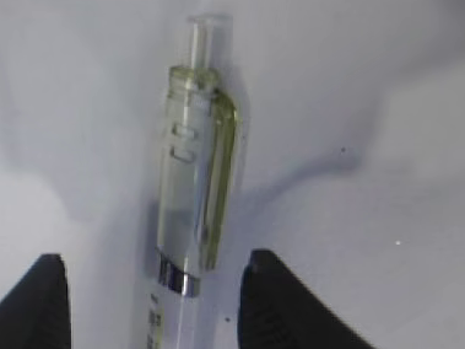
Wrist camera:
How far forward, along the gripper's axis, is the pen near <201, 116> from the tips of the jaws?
About 0.8in, forward only.
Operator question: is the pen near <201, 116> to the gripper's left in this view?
no
